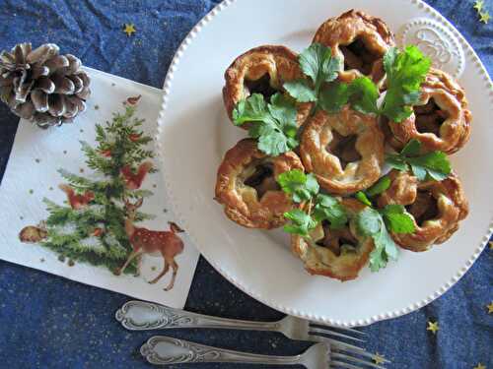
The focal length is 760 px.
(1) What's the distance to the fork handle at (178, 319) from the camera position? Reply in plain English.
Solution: Close to 25 inches.
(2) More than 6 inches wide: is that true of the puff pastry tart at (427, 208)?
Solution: no
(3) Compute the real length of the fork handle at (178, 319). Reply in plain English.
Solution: Best guess, 5 inches.
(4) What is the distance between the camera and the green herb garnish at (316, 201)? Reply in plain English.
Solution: 23 inches from the camera.
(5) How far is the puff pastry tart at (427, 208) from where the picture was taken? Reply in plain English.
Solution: Maybe 24 inches.
